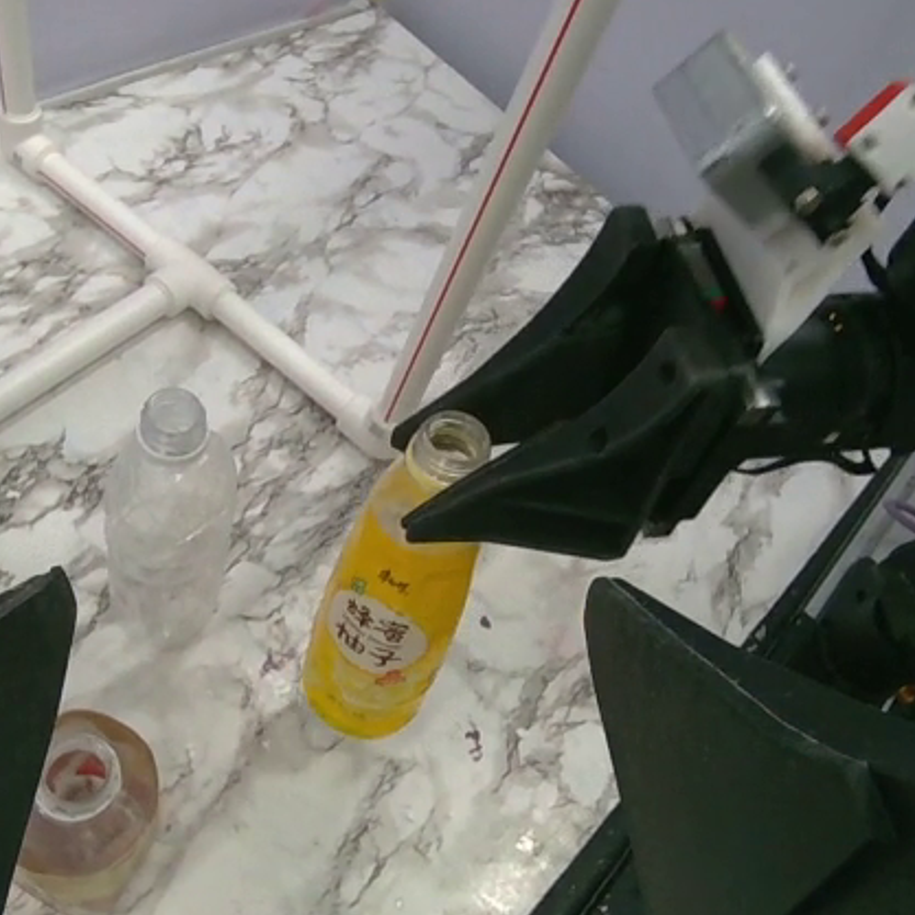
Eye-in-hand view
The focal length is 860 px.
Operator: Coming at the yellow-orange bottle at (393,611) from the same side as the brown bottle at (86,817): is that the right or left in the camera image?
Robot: left
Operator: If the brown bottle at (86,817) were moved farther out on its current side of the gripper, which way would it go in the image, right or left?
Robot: left
